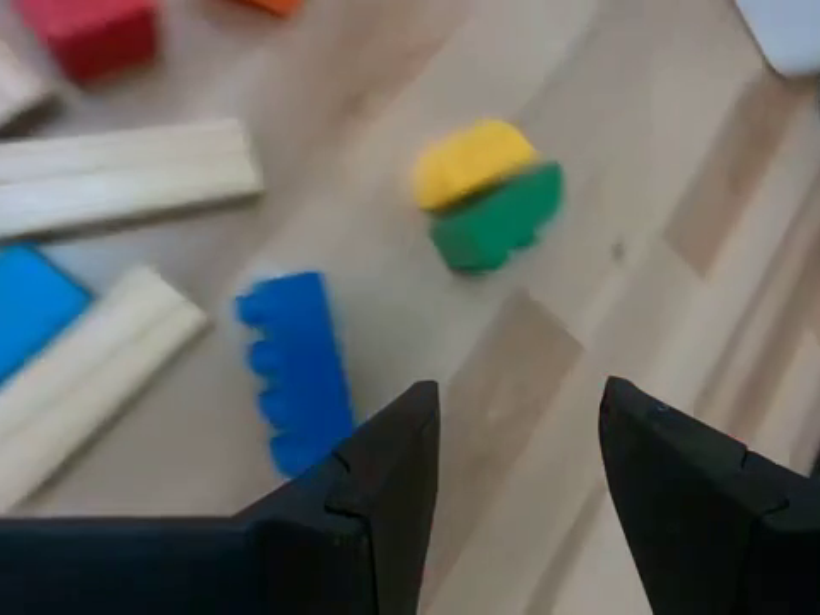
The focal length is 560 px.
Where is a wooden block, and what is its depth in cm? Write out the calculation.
Position in the image: (57, 185)
Edge pixels: (101, 135), (110, 221)
Size in the image = √((110 − 101)² + (221 − 135)²) = 86 px
Real size ≈ 2.5 cm
Depth = focal length × real size / size in the image = 560 × 2.5 / 86 = 16.3 cm
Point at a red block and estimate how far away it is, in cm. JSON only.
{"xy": [98, 33], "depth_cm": 14.7}
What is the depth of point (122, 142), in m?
0.16
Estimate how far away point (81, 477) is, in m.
0.17
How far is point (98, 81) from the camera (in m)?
0.17
